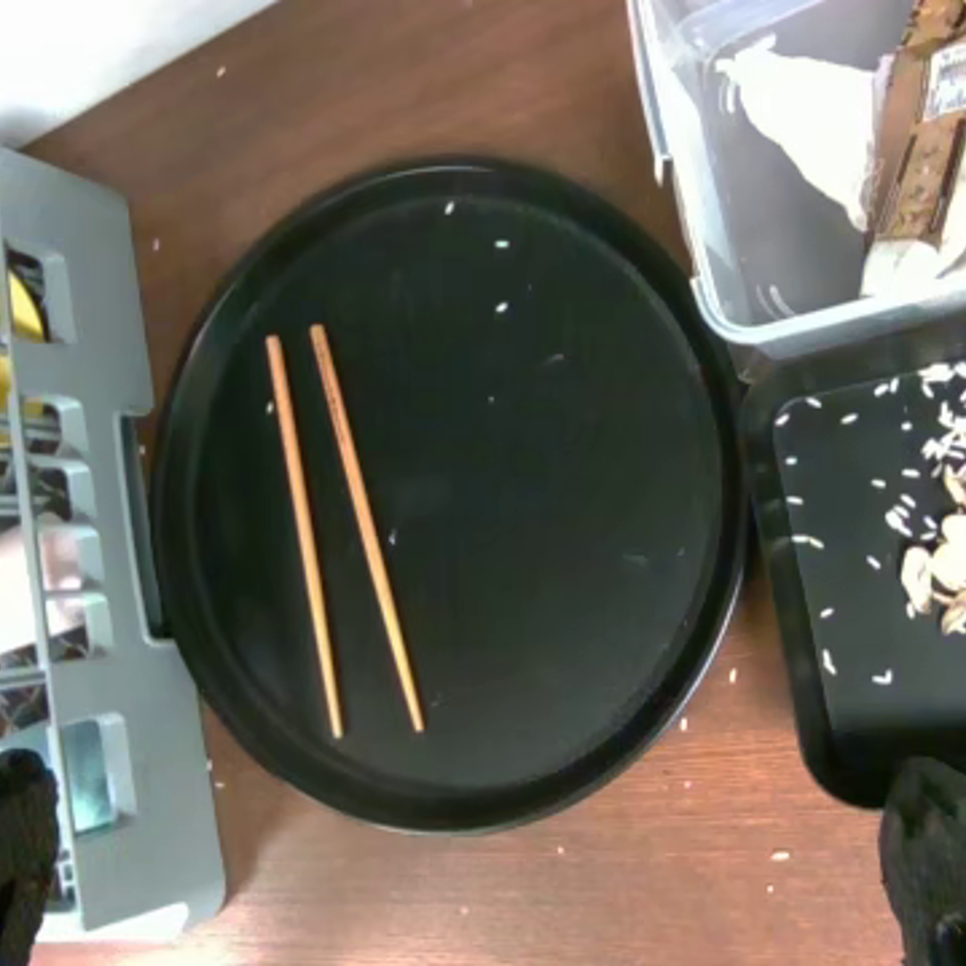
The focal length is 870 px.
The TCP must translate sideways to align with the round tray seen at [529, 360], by 32 mm to the right.
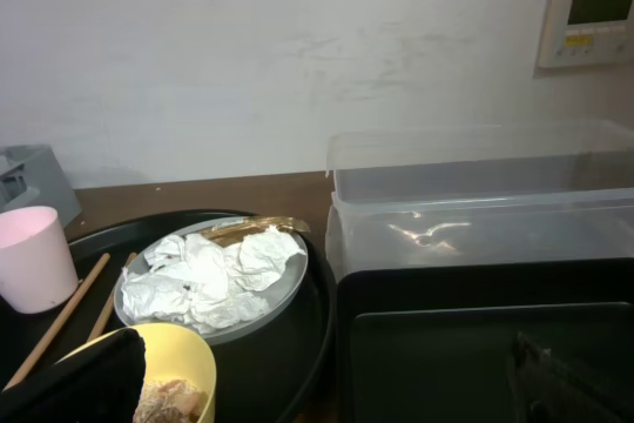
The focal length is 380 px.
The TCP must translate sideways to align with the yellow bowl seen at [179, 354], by 106 mm to the left.
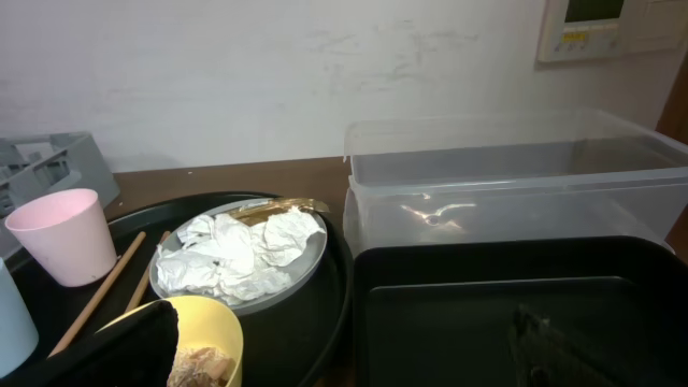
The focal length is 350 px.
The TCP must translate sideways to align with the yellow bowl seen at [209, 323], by 105 mm to the left.
